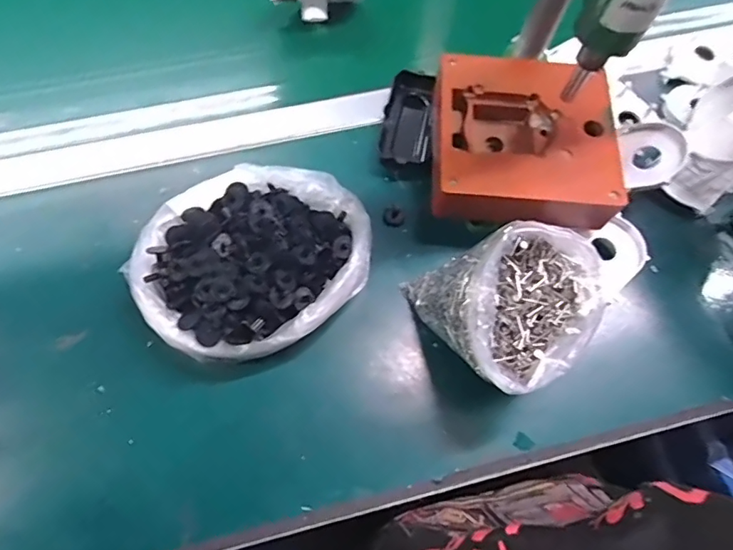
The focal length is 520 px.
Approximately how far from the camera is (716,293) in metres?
0.479

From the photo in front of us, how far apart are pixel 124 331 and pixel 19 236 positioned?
140mm

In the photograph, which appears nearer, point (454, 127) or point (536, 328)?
point (536, 328)

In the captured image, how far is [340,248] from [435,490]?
206 millimetres

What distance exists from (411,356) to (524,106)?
0.802ft

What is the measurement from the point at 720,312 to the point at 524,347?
22.0 cm

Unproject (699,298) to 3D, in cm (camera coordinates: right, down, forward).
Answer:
(28.9, 2.0, 47.6)

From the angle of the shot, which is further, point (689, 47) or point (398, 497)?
point (689, 47)

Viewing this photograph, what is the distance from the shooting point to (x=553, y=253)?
390 millimetres

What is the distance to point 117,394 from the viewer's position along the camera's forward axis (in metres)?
0.411

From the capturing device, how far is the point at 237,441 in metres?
0.424

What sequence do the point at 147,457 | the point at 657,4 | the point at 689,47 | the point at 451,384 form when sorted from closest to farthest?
the point at 657,4 < the point at 147,457 < the point at 451,384 < the point at 689,47

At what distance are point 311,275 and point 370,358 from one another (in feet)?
0.310

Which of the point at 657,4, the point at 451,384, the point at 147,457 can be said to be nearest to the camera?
the point at 657,4

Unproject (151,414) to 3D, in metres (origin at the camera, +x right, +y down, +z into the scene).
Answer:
(-0.173, 0.112, 0.410)

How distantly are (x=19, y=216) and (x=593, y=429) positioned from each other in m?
0.536

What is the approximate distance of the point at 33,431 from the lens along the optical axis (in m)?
0.395

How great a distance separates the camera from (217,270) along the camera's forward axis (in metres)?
0.405

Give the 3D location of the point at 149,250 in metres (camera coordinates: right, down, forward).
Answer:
(-0.180, -0.020, 0.421)

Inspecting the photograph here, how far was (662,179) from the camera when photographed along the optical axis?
0.469 meters

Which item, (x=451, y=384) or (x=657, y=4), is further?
(x=451, y=384)

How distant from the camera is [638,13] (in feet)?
1.093

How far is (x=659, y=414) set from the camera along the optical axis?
439 millimetres
